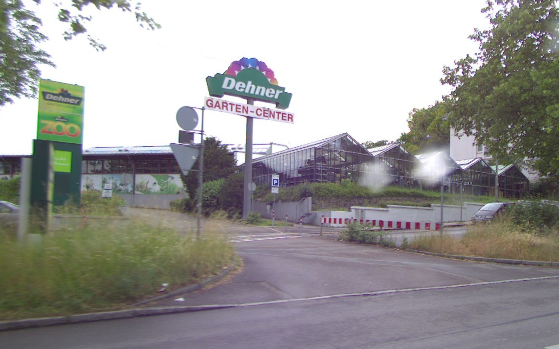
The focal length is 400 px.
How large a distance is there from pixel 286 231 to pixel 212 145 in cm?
1745

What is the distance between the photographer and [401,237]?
557 inches

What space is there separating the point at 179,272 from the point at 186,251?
0.49m

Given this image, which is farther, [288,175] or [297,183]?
[288,175]

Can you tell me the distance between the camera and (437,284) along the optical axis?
8110 millimetres

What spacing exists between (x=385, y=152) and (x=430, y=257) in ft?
87.5

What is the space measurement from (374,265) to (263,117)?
2058 centimetres

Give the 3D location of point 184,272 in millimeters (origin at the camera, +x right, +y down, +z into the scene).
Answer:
(-1748, 1741, 7418)

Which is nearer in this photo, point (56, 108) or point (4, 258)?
point (4, 258)

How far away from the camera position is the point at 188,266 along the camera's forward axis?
7588mm

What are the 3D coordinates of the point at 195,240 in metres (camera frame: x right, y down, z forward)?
(-1.69, 1.29, 8.16)

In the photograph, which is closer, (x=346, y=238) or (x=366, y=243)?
(x=366, y=243)

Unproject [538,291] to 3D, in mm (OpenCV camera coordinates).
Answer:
(4911, 2130, 7237)

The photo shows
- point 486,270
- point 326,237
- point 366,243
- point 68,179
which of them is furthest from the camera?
point 68,179

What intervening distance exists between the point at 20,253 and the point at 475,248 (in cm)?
1195

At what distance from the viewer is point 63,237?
742 centimetres

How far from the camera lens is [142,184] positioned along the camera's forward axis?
4987 centimetres

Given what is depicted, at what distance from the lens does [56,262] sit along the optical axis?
6591 millimetres

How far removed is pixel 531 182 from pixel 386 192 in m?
26.3

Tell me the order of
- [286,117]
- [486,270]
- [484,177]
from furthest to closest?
1. [484,177]
2. [286,117]
3. [486,270]

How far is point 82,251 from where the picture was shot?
280 inches

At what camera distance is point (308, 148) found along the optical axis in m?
32.7

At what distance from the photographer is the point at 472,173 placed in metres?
45.3
